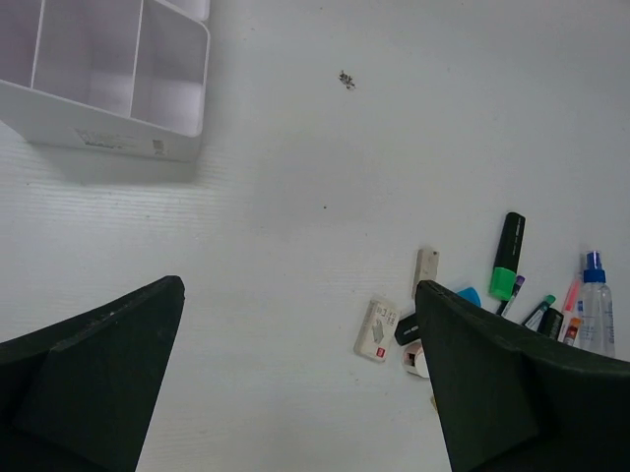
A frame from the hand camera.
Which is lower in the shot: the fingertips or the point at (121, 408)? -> the point at (121, 408)
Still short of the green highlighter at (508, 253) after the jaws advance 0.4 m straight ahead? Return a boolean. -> false
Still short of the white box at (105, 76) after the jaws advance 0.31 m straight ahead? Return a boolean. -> false
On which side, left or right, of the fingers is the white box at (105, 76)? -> left
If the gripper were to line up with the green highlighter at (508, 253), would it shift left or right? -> right
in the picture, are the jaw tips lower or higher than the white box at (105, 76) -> lower
